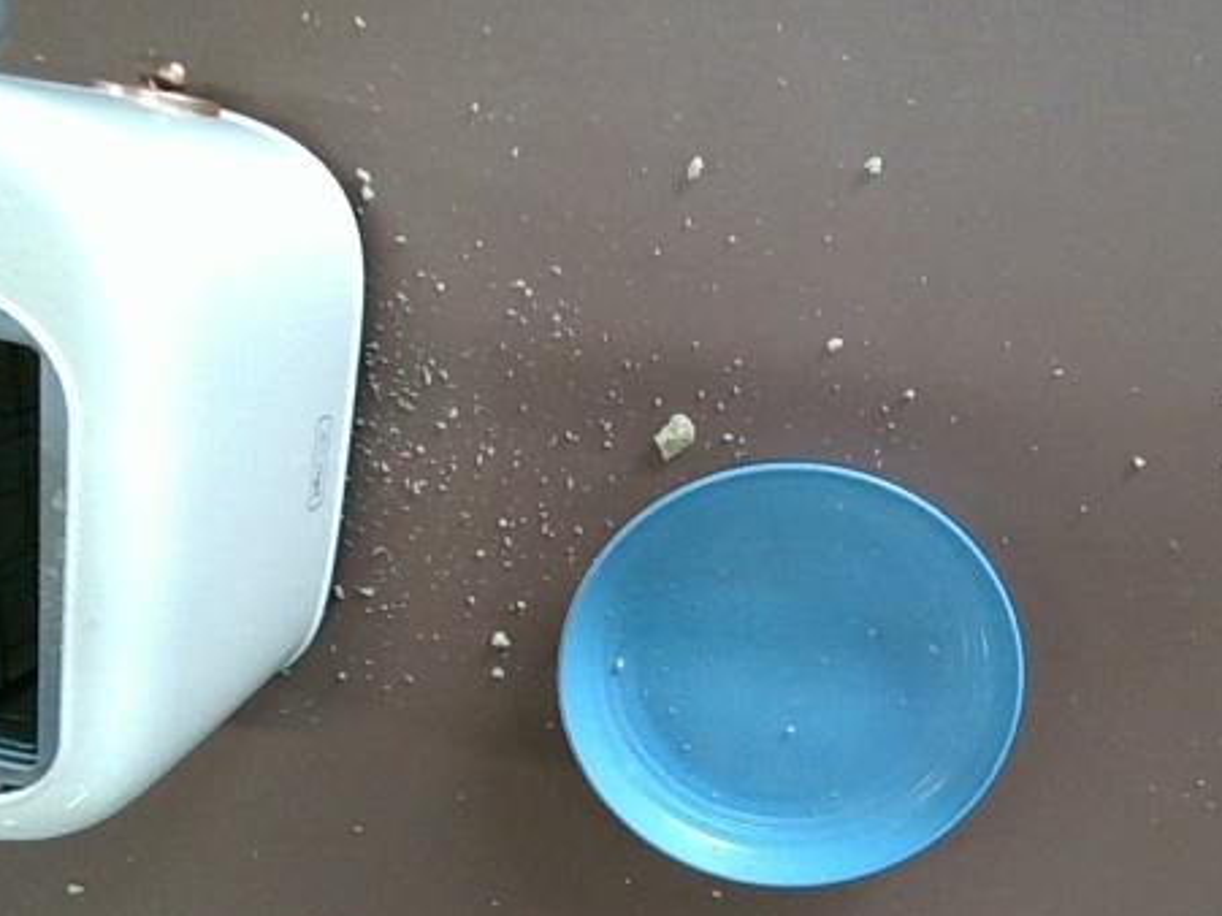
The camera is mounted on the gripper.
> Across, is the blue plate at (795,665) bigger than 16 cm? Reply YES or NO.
YES
